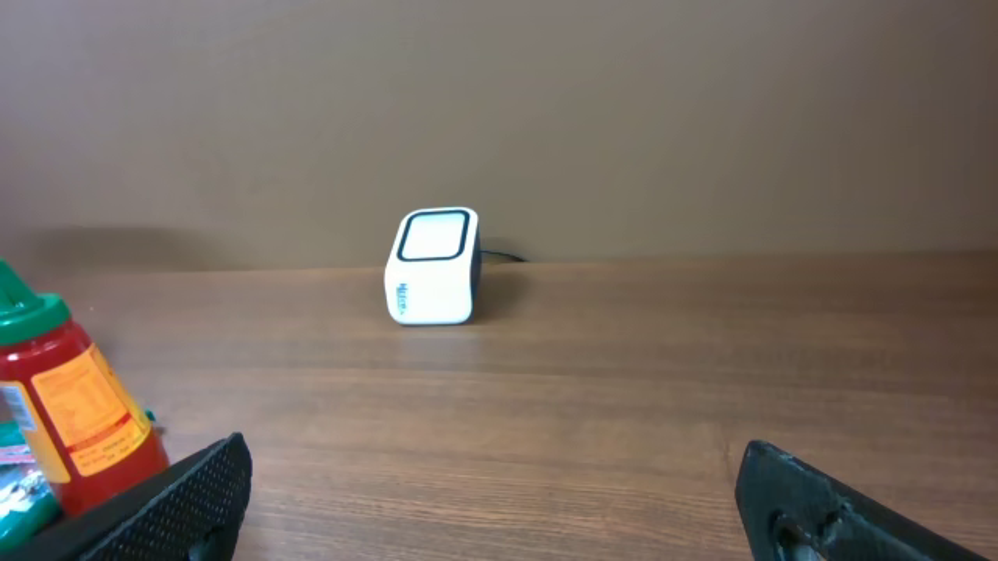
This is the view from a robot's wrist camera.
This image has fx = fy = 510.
Sorting objects by depth in ascending order, with depth measured from the camera, which comes first, the white barcode scanner or the bottle at (91,437)?
=> the bottle
One statement says the bottle at (91,437) is right of the image centre; another says it is left. Which should be rejected, the first or the second?
=> the first
From the camera's view, does putting your hand on the right side of the white barcode scanner and pushing move the white barcode scanner toward the bottle at (91,437)?
=> yes
A time-of-flight sensor at the camera times light round trips. Which gives the shorter round trip: the white barcode scanner or the bottle at (91,437)?
=> the bottle
